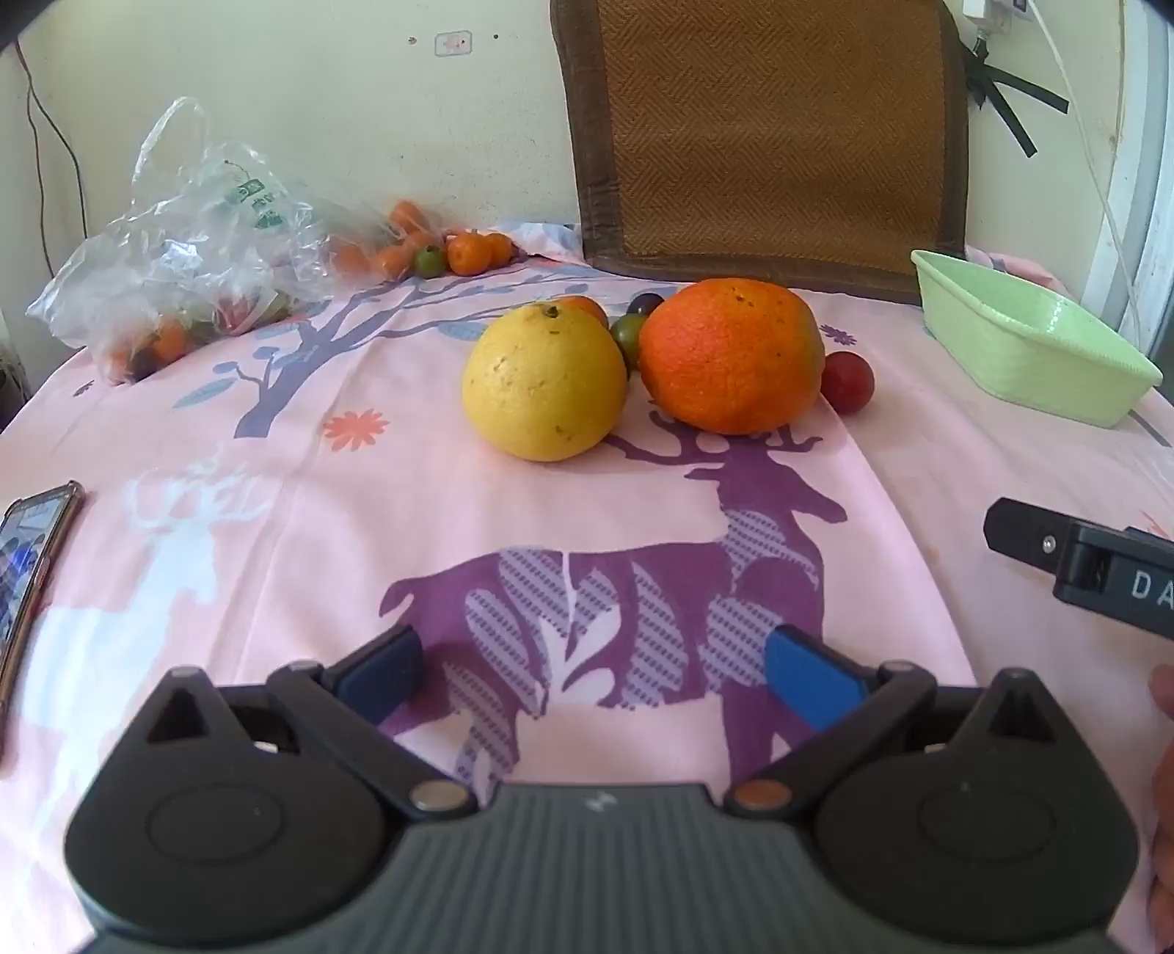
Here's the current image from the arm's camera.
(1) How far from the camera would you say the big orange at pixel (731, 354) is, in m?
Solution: That's 0.188 m.
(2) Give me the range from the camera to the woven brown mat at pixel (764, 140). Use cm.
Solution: Maybe 39.1 cm.
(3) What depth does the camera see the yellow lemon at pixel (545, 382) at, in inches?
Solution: It's about 7.3 in away.
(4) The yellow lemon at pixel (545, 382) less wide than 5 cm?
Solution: no
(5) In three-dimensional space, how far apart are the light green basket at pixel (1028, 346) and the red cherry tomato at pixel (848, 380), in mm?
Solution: Best guess: 130 mm.
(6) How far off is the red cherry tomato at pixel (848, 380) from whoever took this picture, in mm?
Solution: Its depth is about 232 mm.
